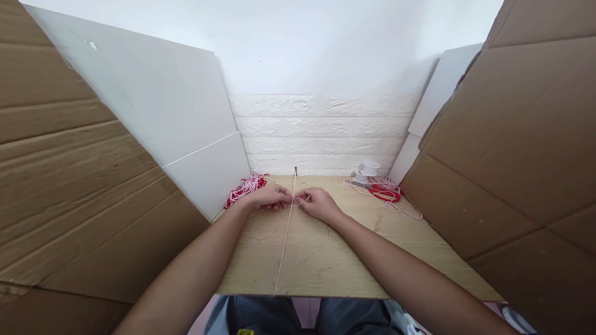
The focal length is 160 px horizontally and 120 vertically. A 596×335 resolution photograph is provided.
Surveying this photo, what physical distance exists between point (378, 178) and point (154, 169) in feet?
1.89

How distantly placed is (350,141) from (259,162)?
315 mm

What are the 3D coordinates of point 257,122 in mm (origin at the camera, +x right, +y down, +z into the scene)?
(-113, -171, 462)

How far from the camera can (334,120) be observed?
0.44 metres

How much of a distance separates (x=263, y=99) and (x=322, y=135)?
0.655ft

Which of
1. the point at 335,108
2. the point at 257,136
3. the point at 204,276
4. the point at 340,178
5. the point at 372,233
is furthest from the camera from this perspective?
the point at 340,178

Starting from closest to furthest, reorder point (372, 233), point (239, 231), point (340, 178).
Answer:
point (372, 233)
point (239, 231)
point (340, 178)

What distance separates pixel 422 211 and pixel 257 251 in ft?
1.34

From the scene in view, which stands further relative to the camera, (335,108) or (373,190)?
(373,190)

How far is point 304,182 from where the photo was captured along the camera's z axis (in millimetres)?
557

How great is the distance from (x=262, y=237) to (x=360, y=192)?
1.029 feet

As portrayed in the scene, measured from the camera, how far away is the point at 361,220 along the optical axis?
0.41m

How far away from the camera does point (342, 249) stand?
34.0 centimetres

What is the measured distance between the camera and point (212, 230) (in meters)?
0.32

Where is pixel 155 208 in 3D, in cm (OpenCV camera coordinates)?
(-22.1, 8.3, 26.6)

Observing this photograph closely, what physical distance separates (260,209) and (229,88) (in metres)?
0.42

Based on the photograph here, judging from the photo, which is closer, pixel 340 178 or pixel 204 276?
pixel 204 276

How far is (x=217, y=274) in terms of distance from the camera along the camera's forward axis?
0.28 metres

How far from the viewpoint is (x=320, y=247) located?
0.34m

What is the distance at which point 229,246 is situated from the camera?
32.2 centimetres

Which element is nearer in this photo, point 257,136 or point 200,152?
point 200,152

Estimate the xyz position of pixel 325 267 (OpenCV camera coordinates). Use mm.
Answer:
(51, 243, 311)

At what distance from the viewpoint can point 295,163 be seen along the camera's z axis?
0.56 meters
